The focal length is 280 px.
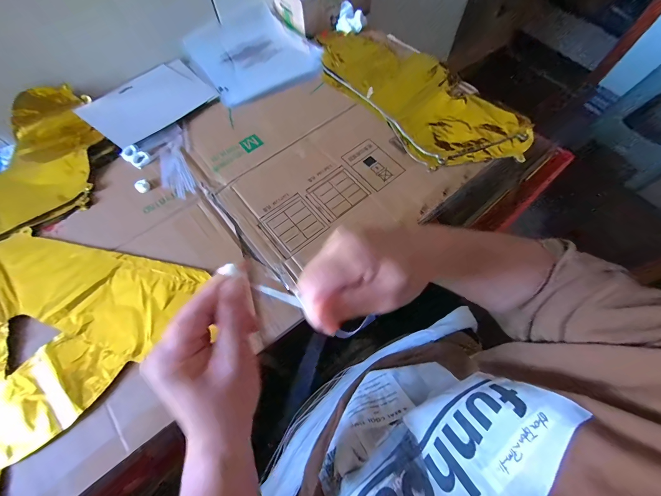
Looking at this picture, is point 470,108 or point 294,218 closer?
point 294,218

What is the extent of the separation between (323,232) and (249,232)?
0.362ft

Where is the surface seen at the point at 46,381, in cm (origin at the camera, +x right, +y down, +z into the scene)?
(-33.9, 15.9, 33.7)

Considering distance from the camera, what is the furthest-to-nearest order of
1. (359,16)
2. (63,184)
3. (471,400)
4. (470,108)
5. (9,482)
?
(359,16) > (470,108) > (63,184) > (9,482) > (471,400)

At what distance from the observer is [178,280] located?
1.266 feet

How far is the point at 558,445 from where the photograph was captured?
17.3 centimetres

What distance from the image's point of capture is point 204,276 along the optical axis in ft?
1.28

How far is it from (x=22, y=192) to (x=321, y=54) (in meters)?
0.58

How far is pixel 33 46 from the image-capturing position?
0.49 metres

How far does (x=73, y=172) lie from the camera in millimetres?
460

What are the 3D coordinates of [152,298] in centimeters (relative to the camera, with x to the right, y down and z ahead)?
(-23.6, 6.6, 37.4)

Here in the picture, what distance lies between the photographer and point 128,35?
1.841 ft

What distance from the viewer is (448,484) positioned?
20.1 cm

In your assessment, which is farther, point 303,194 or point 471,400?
point 303,194

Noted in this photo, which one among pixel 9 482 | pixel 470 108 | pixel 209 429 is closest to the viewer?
pixel 209 429

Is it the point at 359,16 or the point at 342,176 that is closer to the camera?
the point at 342,176

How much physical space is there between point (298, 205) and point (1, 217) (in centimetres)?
45.5

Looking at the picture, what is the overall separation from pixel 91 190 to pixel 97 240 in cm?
9.7

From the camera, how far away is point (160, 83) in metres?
0.56

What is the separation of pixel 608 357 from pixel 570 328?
0.04 metres

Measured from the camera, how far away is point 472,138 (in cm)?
49.2

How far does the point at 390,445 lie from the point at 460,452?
0.199 feet

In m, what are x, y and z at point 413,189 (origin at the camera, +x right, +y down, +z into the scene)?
(0.134, -0.094, 0.452)
